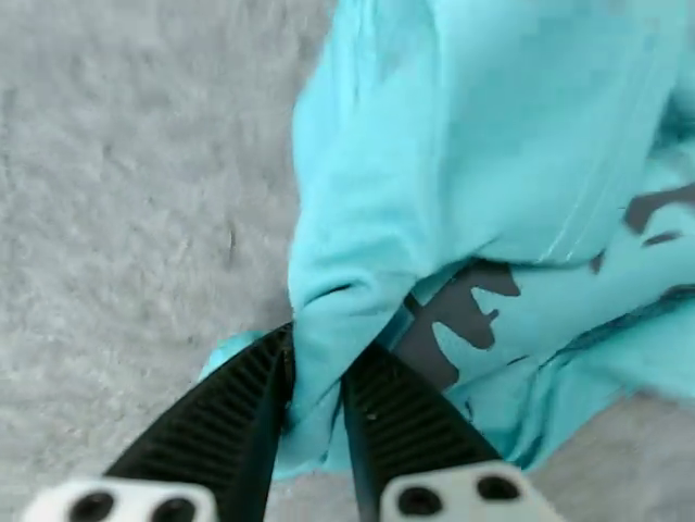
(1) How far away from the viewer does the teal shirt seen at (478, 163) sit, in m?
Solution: It's about 0.121m away.
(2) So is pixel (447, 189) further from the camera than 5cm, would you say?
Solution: Yes.
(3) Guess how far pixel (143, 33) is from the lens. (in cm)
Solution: Somewhere near 16.2cm.
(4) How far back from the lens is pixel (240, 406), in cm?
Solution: It's 9.6cm away.
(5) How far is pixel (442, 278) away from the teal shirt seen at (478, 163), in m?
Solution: 0.032m
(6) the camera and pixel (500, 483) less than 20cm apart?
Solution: Yes.
